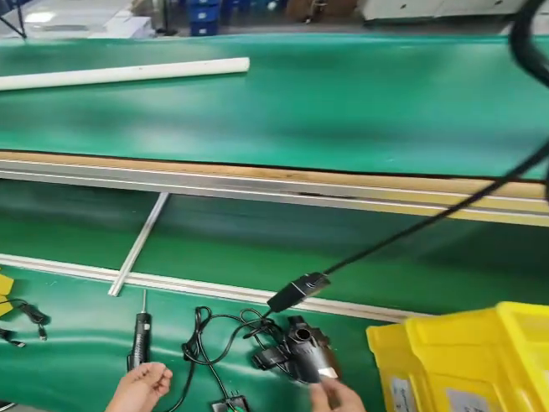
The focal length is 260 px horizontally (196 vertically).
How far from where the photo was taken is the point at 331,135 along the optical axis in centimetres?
54.4

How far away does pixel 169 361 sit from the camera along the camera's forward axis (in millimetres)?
486

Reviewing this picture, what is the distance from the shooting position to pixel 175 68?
386 mm

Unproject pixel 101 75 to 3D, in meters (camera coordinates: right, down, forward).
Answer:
(-0.238, -0.247, 0.361)

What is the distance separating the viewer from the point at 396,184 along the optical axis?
1.094 feet

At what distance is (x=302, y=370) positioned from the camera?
51.0 centimetres

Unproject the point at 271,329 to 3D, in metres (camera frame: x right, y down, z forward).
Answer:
(0.003, 0.355, 0.561)

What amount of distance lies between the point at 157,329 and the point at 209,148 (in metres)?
0.552

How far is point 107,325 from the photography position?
51.7 centimetres

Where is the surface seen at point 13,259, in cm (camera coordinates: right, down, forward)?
(-75.1, 19.0, 55.5)

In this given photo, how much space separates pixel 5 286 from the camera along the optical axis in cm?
47.2

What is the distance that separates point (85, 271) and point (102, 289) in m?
0.092

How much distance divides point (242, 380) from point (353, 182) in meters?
0.564

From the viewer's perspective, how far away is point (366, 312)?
2.349 ft

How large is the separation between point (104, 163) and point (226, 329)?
56.0 cm

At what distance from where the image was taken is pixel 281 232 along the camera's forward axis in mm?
893

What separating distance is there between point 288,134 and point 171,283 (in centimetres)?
52.0
